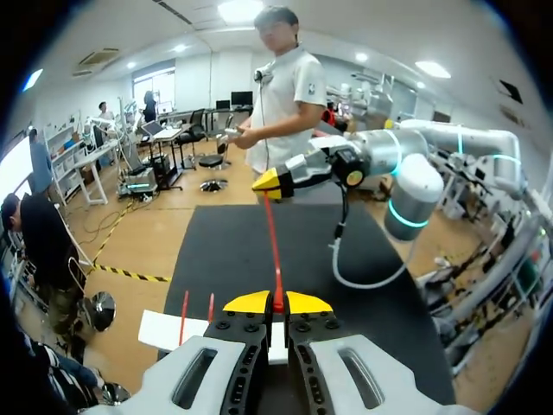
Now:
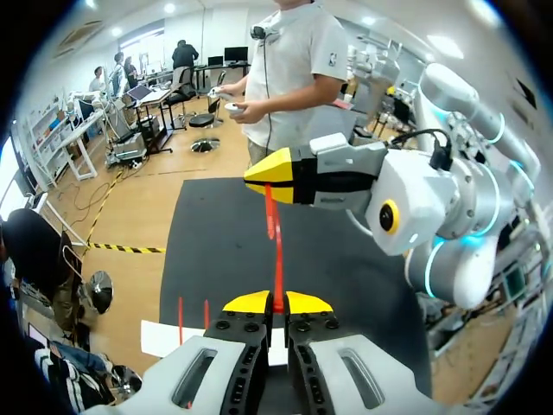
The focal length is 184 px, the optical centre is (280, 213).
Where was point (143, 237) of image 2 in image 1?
[151, 266]
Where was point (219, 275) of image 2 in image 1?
[225, 284]
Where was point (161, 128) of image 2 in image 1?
[171, 166]
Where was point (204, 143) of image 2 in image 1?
[213, 183]
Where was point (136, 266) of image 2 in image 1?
[140, 292]
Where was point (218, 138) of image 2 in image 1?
[226, 180]
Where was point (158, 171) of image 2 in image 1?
[168, 207]
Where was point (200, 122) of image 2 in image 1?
[209, 162]
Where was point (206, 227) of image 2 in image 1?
[215, 244]
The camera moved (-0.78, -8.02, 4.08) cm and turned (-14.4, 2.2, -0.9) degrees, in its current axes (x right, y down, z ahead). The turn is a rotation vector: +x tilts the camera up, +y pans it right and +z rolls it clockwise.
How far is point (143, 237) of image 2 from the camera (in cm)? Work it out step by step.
Match in image 1: (151, 266)
Lens distortion: too large to triangulate
Depth: about 120.0 cm
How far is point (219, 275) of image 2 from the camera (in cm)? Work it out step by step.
Match in image 1: (225, 284)
Lens distortion: too large to triangulate
Depth: about 39.3 cm
